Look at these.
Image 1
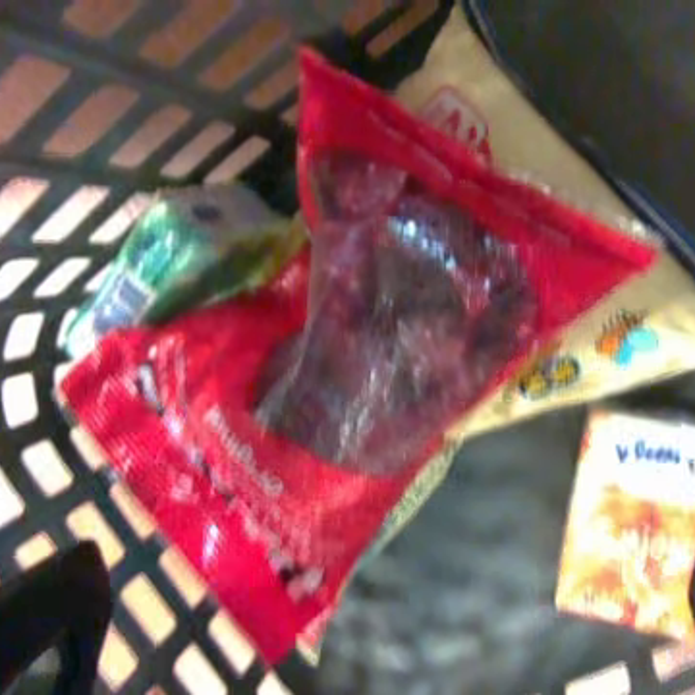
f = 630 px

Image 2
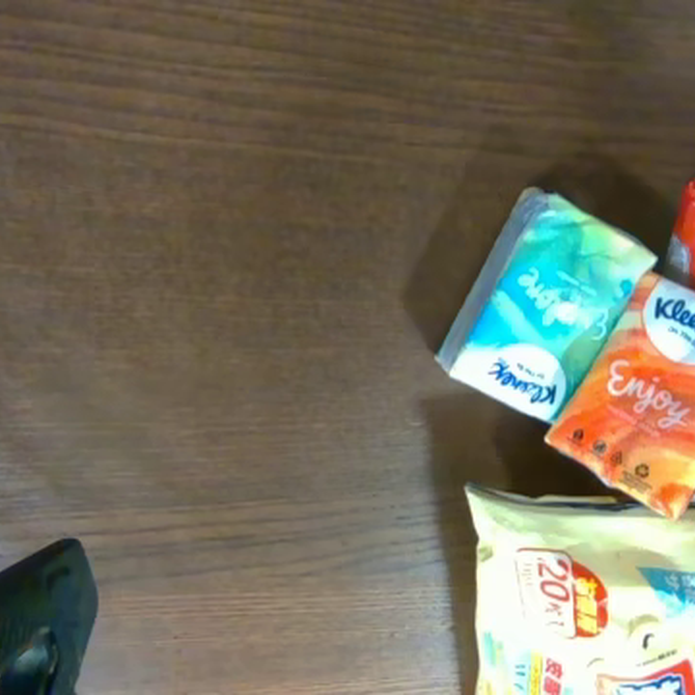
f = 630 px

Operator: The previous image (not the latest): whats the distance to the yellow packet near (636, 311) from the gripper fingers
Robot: Approximately 11.0 cm.
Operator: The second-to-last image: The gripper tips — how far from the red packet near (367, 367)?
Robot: Around 7.4 cm, I'd say.
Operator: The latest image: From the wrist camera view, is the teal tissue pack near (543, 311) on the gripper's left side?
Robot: No.
